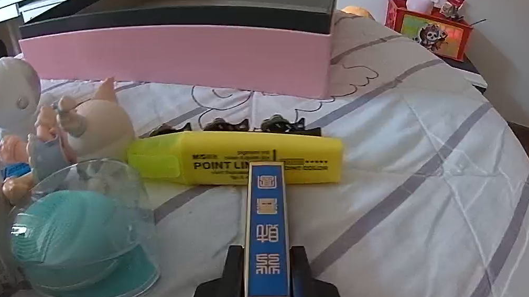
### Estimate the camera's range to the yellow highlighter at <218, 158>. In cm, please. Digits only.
14.3

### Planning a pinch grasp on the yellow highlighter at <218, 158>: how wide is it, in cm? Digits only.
2.4

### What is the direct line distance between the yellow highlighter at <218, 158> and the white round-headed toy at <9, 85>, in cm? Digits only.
12.6

